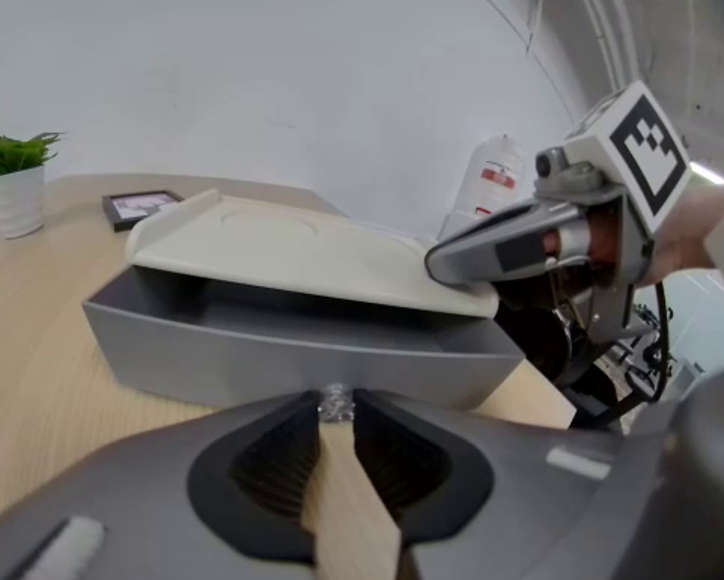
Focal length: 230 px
farther one between the white lid seen at column 292, row 252 and the small silvery drawer knob seen at column 336, row 402:
The white lid.
the spot at pixel column 253, row 219 camera depth:
6.6 inches.
distance camera to the spot at pixel column 343, row 122:
30.2 inches.
